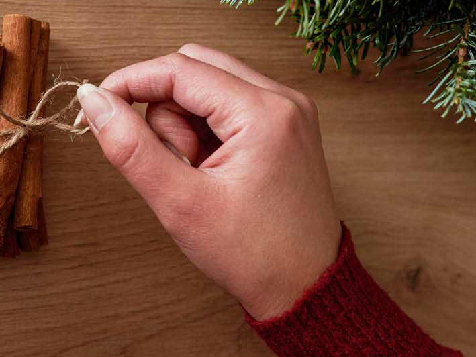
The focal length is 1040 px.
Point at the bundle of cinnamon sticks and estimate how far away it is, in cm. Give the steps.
Pixel: (23, 162)
Endpoints: (6, 15), (11, 256)
Apparent size = sqrt((11 - 6)^2 + (256 - 15)^2) = 241 px
Physical size ≈ 8.1 cm
Distance = focal length * physical size / apparent size = 1040 * 8.1 / 241 = 35.0 cm
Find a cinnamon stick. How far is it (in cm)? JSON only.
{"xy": [13, 160], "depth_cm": 34.5}
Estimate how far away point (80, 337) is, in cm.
36.5
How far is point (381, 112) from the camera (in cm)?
39.0
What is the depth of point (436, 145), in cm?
39.2
